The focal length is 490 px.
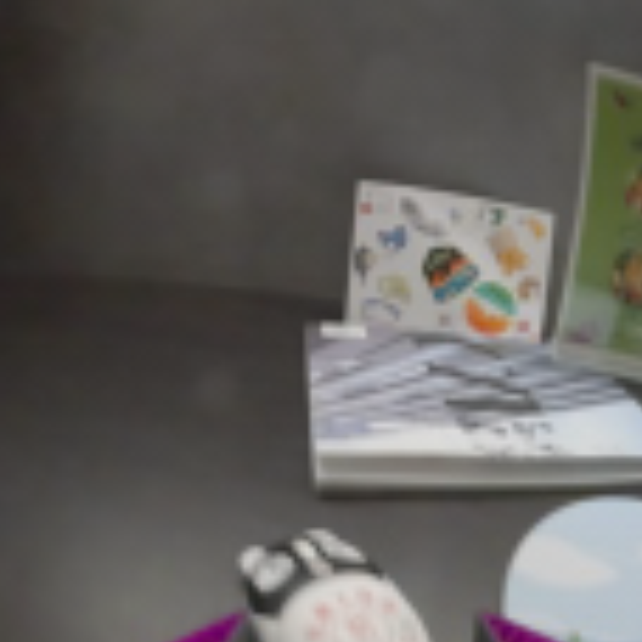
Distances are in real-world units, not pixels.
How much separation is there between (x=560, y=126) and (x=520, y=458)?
379 mm

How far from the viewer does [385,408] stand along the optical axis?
13.52 inches

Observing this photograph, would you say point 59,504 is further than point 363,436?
No

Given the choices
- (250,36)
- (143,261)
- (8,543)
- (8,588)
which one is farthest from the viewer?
(143,261)

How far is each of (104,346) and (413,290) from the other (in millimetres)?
314

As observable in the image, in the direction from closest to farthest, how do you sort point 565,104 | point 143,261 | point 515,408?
point 515,408 < point 565,104 < point 143,261

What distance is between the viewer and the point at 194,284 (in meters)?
0.635

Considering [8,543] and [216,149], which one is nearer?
[8,543]

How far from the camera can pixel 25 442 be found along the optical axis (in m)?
0.298

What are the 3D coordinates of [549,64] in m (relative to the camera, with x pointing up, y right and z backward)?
(0.297, 0.234, -0.442)

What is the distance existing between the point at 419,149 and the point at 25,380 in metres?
0.453

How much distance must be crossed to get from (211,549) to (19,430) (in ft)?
0.635

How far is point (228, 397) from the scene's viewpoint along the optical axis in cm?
37.3

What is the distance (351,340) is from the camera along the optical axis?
0.457m

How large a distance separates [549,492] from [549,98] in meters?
0.411

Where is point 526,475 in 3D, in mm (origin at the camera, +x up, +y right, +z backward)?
(-94, 130, -281)

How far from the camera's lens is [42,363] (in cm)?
41.4

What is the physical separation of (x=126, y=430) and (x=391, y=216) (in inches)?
12.85

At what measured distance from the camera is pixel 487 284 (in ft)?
1.638

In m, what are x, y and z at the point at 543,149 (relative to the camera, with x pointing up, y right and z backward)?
(0.199, 0.231, -0.474)

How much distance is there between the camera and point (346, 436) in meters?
0.305

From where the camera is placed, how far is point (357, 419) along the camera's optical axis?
32.7 centimetres

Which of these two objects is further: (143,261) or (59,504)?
(143,261)
